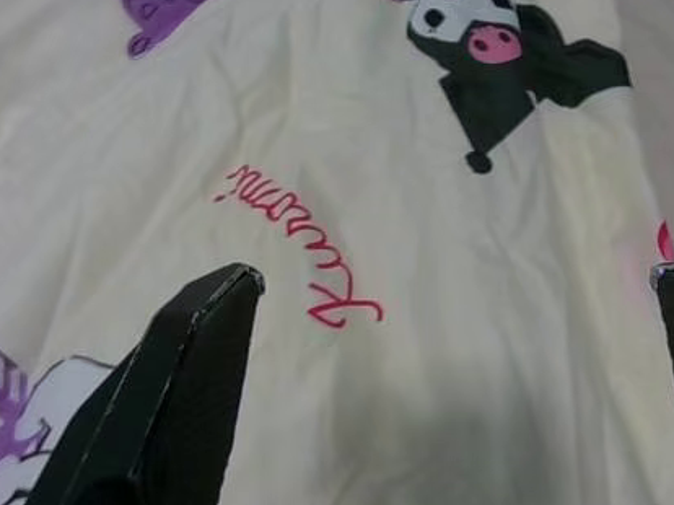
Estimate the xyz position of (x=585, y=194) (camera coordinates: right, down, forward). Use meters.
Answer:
(0.152, -0.035, 0.393)

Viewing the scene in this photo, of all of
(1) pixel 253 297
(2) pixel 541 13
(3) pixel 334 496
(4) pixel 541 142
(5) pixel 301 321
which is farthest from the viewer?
(2) pixel 541 13

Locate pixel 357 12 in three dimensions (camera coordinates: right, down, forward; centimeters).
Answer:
(1.5, -17.4, 47.3)

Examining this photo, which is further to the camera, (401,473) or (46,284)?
(46,284)

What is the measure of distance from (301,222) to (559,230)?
0.151 metres

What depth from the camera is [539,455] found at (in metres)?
0.320

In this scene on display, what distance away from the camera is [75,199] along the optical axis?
418 mm

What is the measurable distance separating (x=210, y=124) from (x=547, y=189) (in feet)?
0.717

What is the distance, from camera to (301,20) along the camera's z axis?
0.475 meters

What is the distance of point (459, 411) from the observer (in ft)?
1.093

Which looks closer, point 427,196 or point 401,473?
point 401,473

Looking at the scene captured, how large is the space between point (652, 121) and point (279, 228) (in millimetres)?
274

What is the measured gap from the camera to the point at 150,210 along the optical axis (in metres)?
0.407

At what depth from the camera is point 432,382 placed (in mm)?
342

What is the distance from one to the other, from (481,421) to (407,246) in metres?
0.105

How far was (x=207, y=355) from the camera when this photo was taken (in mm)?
91

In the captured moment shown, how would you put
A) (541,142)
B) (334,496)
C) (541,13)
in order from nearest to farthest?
(334,496), (541,142), (541,13)

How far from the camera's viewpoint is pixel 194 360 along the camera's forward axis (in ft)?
0.284

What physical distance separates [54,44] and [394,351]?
345mm

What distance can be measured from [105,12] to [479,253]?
13.53 inches

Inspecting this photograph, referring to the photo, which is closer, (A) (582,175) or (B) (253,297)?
(B) (253,297)

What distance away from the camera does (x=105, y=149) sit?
0.437 metres

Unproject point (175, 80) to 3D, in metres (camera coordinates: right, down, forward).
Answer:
(-0.109, -0.117, 0.460)
